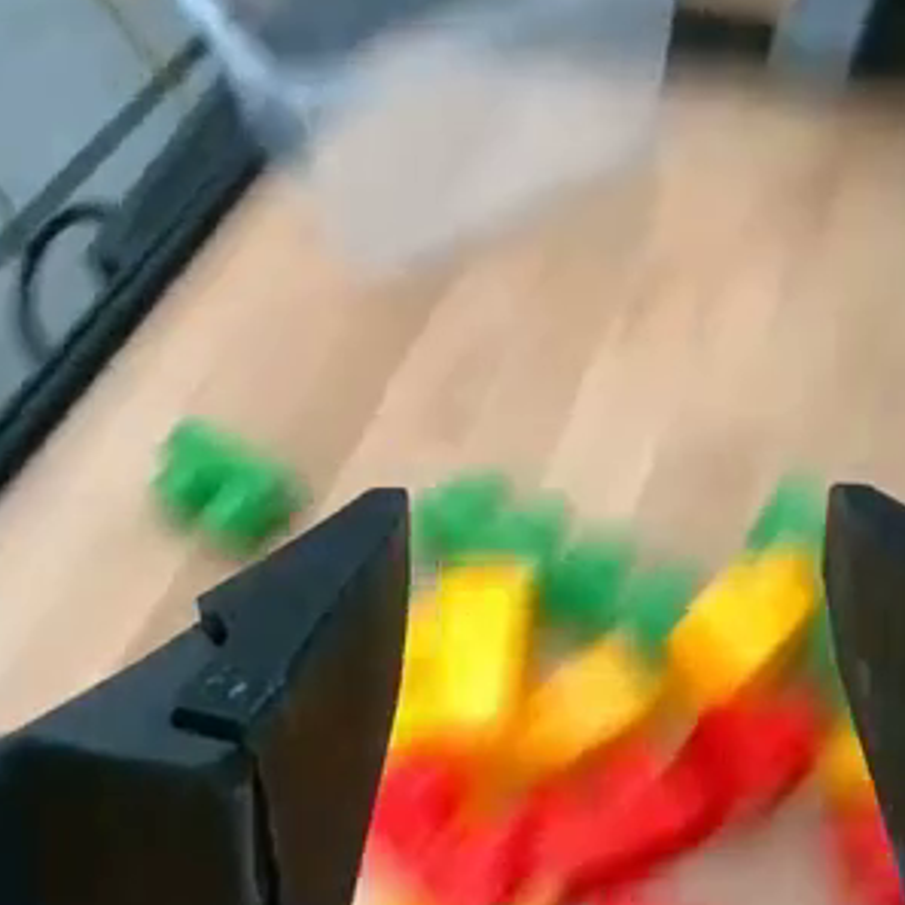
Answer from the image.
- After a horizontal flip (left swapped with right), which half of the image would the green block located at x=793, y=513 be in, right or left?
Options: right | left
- left
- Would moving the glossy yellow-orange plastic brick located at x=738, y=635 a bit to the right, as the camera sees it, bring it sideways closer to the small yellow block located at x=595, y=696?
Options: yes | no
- no
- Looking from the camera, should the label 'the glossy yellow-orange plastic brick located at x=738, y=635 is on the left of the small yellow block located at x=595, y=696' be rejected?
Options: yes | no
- yes
